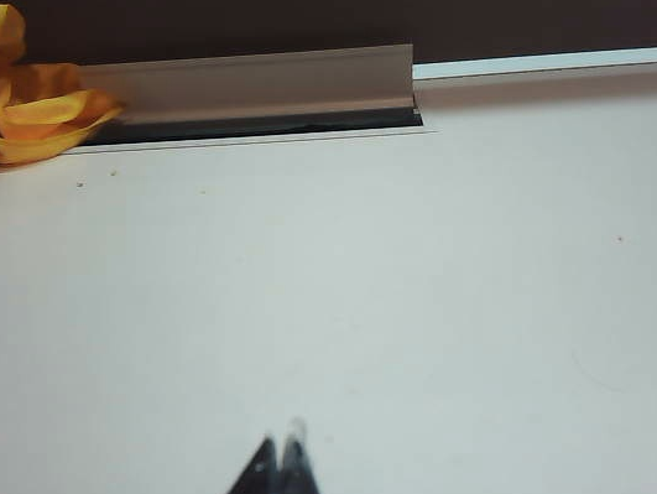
Which is at a greater distance from the camera, the point at 89,394 or the point at 655,476?
point at 89,394
Give me the range from the camera to the point at 97,372. [centimetres] A rough figure will do. Leave out the unit.
30
What depth does the camera see the pale metal rail at 264,79 at in centimetres? A rough figure will do. Leave out the unit.
62
Hey, which is nearer the camera, the point at 297,412 or the point at 369,188?
point at 297,412
Please identify which of the point at 590,73 and the point at 332,445 is nearest the camera.
point at 332,445
